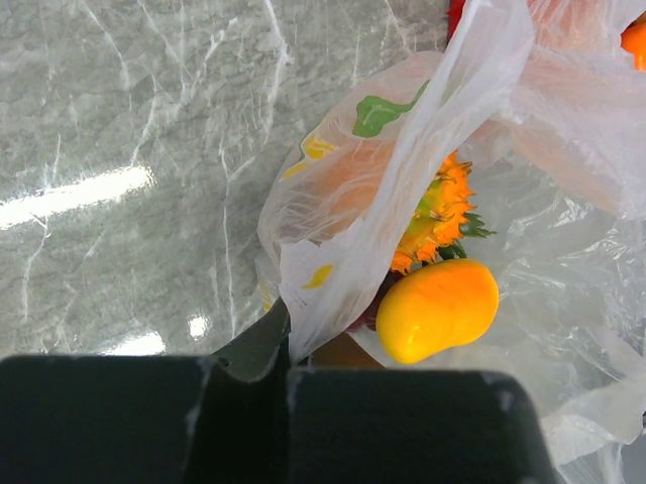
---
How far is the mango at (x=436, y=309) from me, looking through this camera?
10.6 inches.
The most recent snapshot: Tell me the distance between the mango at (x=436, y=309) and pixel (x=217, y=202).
7.3 inches.
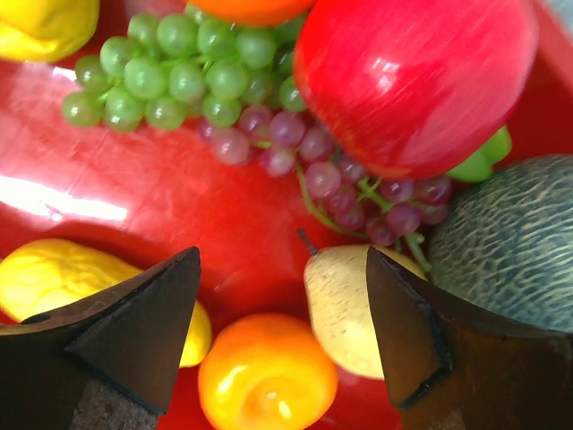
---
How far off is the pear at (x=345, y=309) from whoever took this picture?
7.5 inches.
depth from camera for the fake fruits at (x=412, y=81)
4.1 inches.
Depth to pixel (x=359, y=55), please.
4.1 inches.
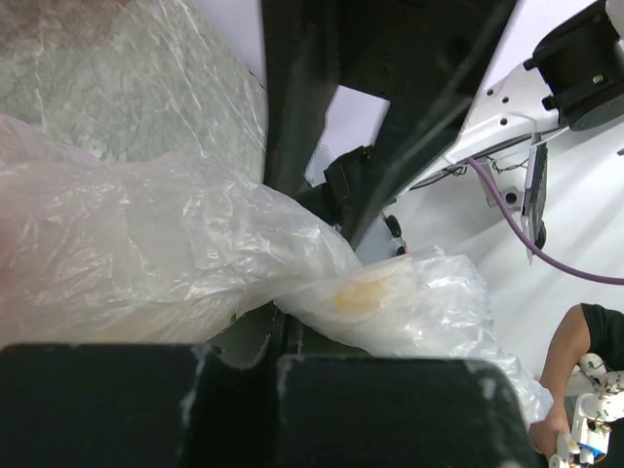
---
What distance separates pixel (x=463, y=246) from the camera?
46.7 inches.
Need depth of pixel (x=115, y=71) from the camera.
14.3 inches.
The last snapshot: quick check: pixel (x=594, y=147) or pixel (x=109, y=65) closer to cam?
Pixel (x=109, y=65).
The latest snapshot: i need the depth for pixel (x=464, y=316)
3.4 inches.
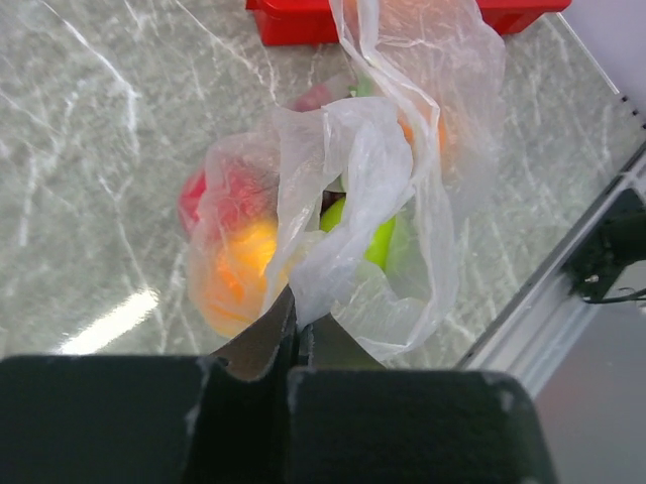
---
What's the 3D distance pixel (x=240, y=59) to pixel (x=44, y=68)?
7.5 inches.
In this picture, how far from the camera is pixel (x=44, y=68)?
14.7 inches.
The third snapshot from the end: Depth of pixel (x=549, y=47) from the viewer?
5.8 inches.
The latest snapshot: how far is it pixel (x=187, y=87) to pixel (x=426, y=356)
15.3 inches.
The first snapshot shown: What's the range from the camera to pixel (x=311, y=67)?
13.1 inches.
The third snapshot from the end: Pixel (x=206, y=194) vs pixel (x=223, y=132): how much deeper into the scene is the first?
1.5 inches.
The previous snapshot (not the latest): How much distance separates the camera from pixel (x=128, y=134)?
13.8 inches.
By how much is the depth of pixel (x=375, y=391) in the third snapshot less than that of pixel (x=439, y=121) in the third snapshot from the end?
3.1 inches.
